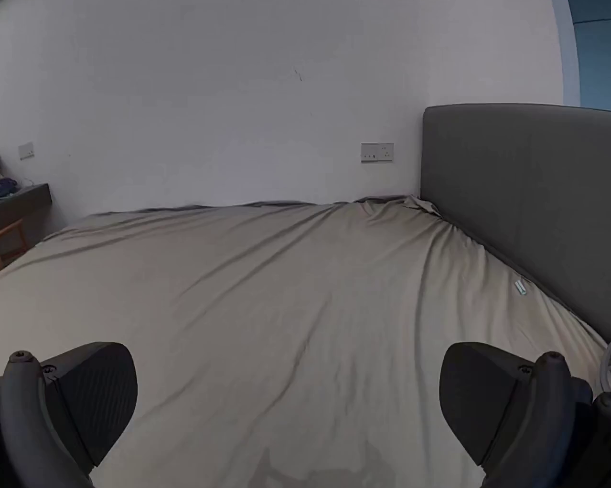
(1) Tell me the distance from the viewpoint to the point at (335, 117). Measure in metres. Answer in JSON.
Solution: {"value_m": 1.222}
(2) does the point at (374, 99) sit further than 0.67 m away from the lens
Answer in JSON.
Solution: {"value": true}
(3) Give me the depth of the point at (287, 179). Measure in metres. Answer in JSON.
Solution: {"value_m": 1.335}
(4) what depth is the point at (371, 58) at
Measure in metres. Answer in JSON.
Solution: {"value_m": 1.098}
(5) Please report the distance between the lens and the point at (229, 326). Measure in metres. Answer in JSON.
Solution: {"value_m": 0.565}
